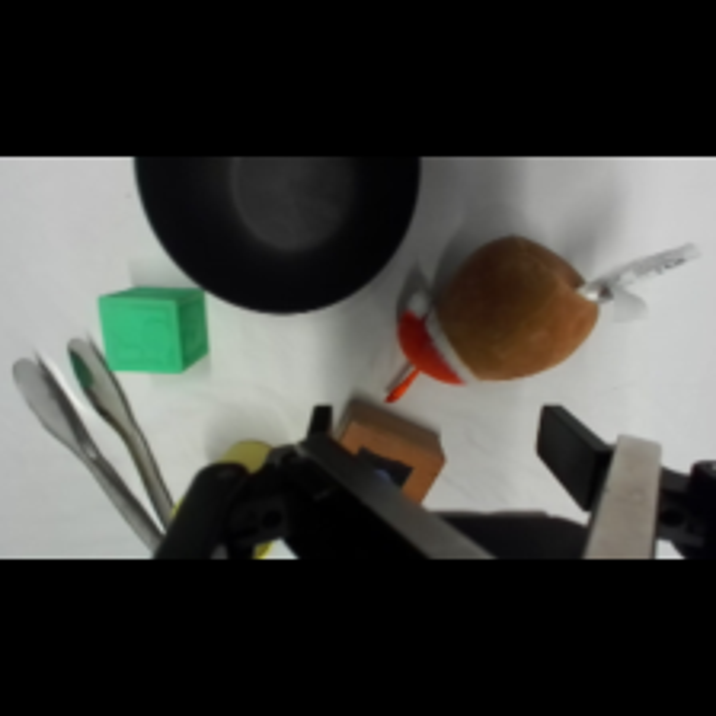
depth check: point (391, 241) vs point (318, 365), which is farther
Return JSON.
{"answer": "point (318, 365)"}
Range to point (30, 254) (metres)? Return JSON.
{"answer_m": 0.312}
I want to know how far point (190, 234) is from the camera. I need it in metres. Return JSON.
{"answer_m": 0.266}
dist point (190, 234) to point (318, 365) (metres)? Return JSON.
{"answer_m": 0.140}
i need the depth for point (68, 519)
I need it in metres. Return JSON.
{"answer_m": 0.389}
